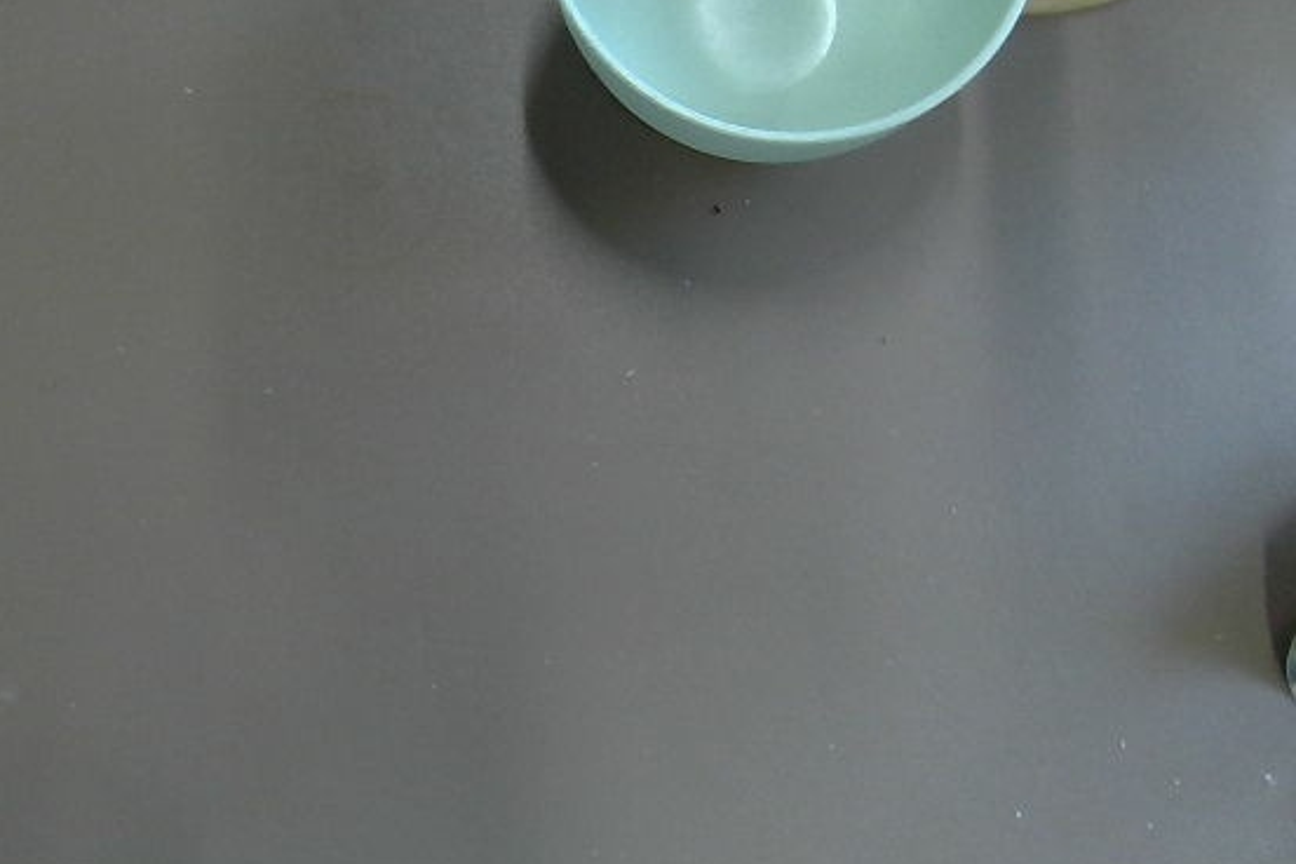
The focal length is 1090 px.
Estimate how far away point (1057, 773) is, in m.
0.318
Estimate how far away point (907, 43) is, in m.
0.316
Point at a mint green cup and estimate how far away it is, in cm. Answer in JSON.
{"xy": [771, 41], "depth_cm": 33.4}
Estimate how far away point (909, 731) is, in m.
0.319
